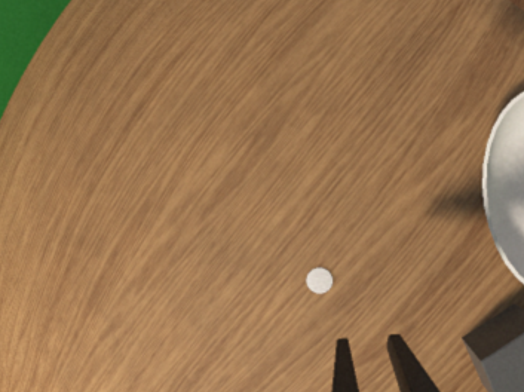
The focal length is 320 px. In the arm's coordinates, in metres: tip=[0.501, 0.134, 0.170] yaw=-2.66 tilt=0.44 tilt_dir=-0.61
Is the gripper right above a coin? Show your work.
Coin: at (319, 279)
Spot straight below the gripper: (368, 294)
Offset right in the image ≈ -0.041 m
Offset up in the image ≈ 0.014 m
Image right, in the arm's axes = (cos(yaw), sin(yaw)) = (cos(-2.66), sin(-2.66)) = (-0.886, -0.463)
Image up, in the arm's axes = (-sin(yaw), cos(yaw)) = (0.463, -0.886)
Move = offset right · image right + offset up · image up = -0.041 · (-0.886, -0.463) + 0.014 · (0.463, -0.886) = (0.043, 0.007) m
Target = tip + move = (0.501, 0.134) + (0.043, 0.007) = (0.544, 0.141) m
Distance to move = √(0.043² + 0.007²) = 0.044 m
Lined up (within 0.02 m)? 0.044 ≥ 0.02, so no
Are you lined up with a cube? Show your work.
Cube: at (511, 355)
Spot straight below the gripper: (368, 294)
Offset right in the image ≈ 0.111 m
Offset up in the image ≈ -0.042 m
Image right, in the arm's axes = (cos(yaw), sin(yaw)) = (cos(-2.66), sin(-2.66)) = (-0.886, -0.463)
Image up, in the arm's axes = (-sin(yaw), cos(yaw)) = (0.463, -0.886)
Move = offset right · image right + offset up · image up = 0.111 · (-0.886, -0.463) + (-0.042) · (0.463, -0.886) = (-0.118, -0.014) m
Target = tip + move = (0.501, 0.134) + (-0.118, -0.014) = (0.383, 0.120) m
Distance to move = √((-0.118)² + (-0.014)²) = 0.119 m
Lined up (within 0.02 m)? 0.119 ≥ 0.02, so no
